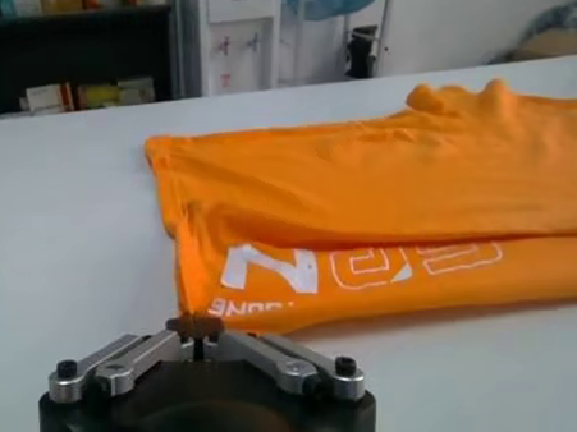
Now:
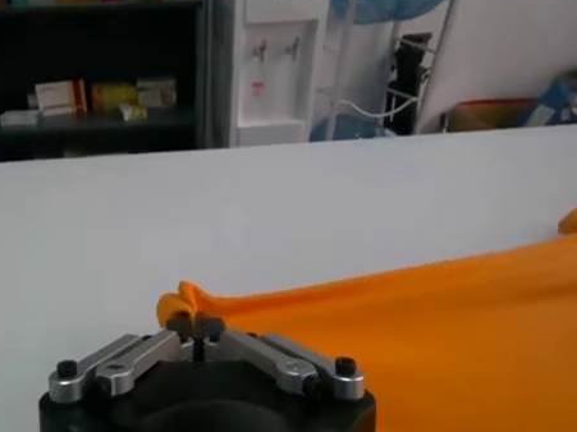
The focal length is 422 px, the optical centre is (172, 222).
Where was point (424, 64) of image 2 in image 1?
[373, 53]
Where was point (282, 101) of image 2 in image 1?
[247, 90]
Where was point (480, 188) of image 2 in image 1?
[357, 109]
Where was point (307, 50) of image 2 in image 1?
[266, 44]
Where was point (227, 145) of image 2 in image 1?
hidden
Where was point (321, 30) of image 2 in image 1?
[276, 25]
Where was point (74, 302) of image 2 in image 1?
[80, 178]
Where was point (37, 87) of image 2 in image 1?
[28, 91]
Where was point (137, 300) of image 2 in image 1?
[120, 174]
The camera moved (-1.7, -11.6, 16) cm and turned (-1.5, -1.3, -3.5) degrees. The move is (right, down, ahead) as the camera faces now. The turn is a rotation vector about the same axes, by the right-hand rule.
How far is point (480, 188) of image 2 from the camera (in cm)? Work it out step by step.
In image 1: (357, 109)
Lens distortion: small
Corrected for the turn = (357, 109) rotated by (1.5, 1.3, 3.5) degrees = (377, 108)
Disparity in x = 377 - 480 = -103 px
Pixels from centre = 377 - 172 = 205 px
Depth = (focal length * move right - pixels from centre * move ahead) / disparity = (422 * (-1.7) - 205 * 16) / (-103) = (-717.4 - 3280) / (-103) = -3997.4 / (-103) = 38.8 cm
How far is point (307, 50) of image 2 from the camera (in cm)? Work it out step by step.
In image 1: (266, 44)
Lens distortion: small
Corrected for the turn = (266, 44) rotated by (1.5, 1.3, 3.5) degrees = (288, 36)
Disparity in x = 288 - 307 = -19 px
Pixels from centre = 288 - 172 = 116 px
Depth = (focal length * move right - pixels from centre * move ahead) / disparity = (422 * (-1.7) - 116 * 16) / (-19) = (-717.4 - 1856) / (-19) = -2573.4 / (-19) = 135.4 cm
